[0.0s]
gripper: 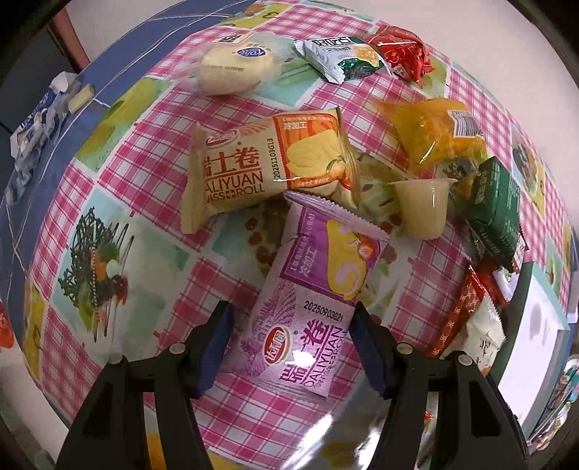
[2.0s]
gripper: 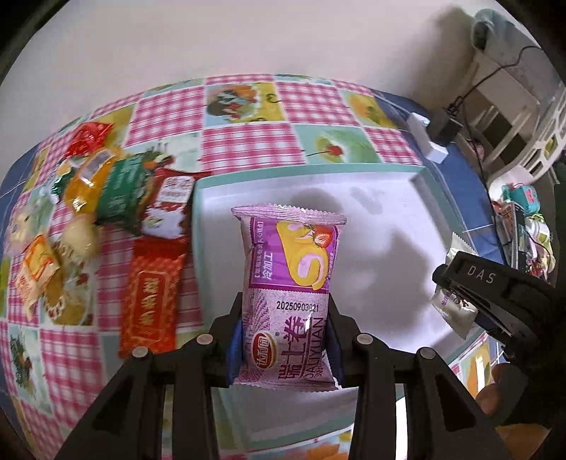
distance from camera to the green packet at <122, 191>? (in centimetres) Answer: 15.7 cm
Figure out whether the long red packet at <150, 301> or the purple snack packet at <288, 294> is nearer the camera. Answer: The purple snack packet
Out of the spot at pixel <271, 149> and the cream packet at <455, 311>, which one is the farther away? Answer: The spot at pixel <271, 149>
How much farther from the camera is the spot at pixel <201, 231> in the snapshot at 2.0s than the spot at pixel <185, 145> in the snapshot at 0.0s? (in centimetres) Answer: 5.9 cm
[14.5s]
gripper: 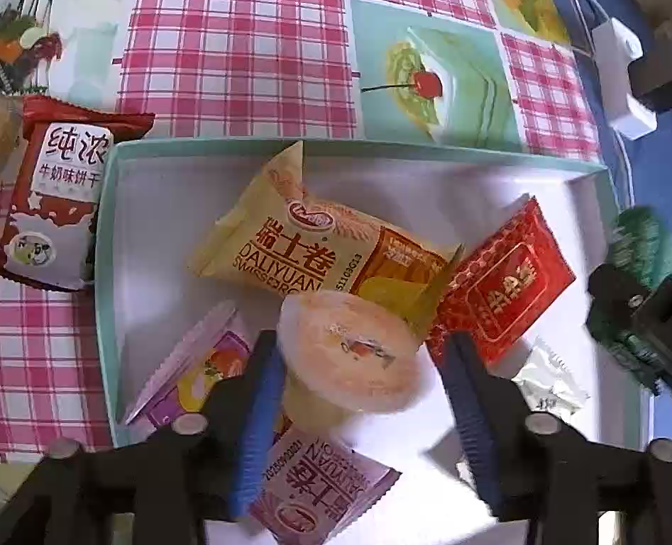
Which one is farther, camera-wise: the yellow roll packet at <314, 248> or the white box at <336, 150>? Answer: The white box
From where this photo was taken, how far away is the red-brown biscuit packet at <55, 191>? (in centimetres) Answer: 14.6 cm
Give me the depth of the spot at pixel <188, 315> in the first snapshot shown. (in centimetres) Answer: 11.4 cm
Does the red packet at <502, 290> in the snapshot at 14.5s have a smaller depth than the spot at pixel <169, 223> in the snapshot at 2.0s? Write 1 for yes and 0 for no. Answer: 0
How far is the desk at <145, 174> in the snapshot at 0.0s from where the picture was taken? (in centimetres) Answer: 12.3 cm
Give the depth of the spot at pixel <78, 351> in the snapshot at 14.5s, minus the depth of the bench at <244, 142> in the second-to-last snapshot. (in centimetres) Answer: -9.3 cm
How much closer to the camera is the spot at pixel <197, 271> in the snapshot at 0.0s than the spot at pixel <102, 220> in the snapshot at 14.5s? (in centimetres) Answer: 3.0 cm
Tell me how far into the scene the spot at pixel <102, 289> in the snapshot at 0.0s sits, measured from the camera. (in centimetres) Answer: 11.0 cm
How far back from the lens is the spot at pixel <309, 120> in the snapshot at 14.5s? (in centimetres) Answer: 21.5 cm
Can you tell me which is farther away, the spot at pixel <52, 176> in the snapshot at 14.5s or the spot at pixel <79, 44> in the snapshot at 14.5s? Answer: The spot at pixel <79, 44> in the snapshot at 14.5s
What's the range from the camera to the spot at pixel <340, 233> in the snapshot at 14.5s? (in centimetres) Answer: 16.4 cm
